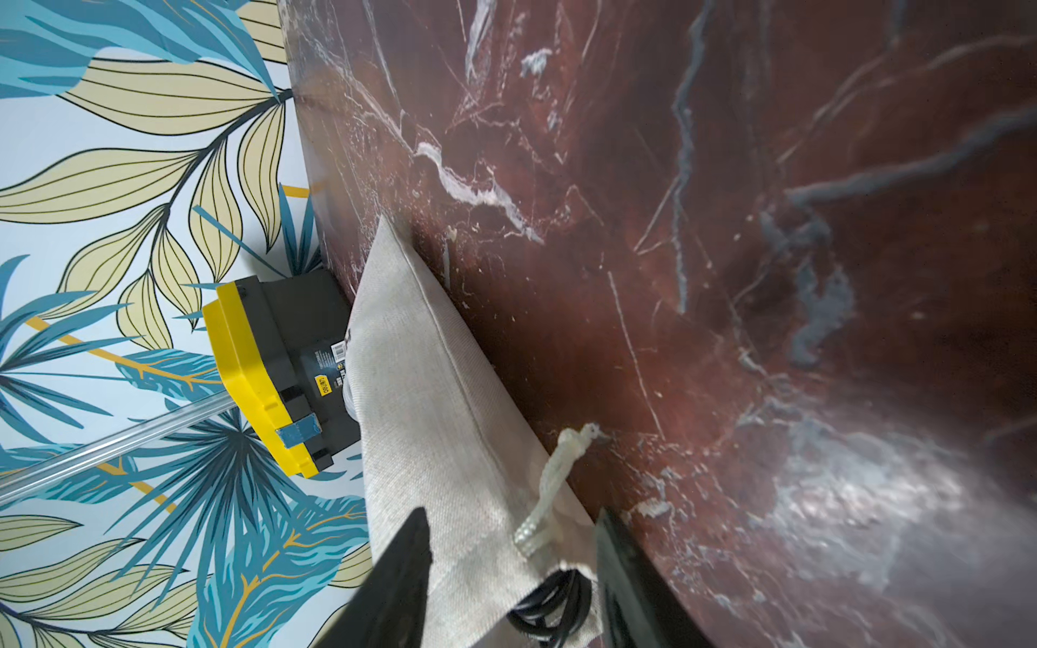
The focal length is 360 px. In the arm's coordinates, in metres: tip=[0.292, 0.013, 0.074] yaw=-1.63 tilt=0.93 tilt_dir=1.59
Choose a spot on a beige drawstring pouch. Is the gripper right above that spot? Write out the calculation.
Beige drawstring pouch: pixel (455, 457)
Where the gripper would land: (663, 411)
Gap right in the picture ≈ -0.048 m
Gap up in the picture ≈ -0.027 m
Picture right, in the arm's axes = (cos(yaw), sin(yaw)) = (cos(-1.63), sin(-1.63)) = (-0.059, -0.998)
Picture up, in the arm's axes = (-sin(yaw), cos(yaw)) = (0.998, -0.059)
Move = gap right * picture right + gap up * picture up = -0.048 * (-0.059, -0.998) + (-0.027) * (0.998, -0.059) = (-0.024, 0.049) m
New position = tip + move = (0.292, 0.013) + (-0.024, 0.049) = (0.268, 0.062) m
Distance to move = sqrt((-0.024)^2 + 0.049^2) = 0.055 m
Lined up (within 0.02 m)? 0.055 >= 0.02, so no
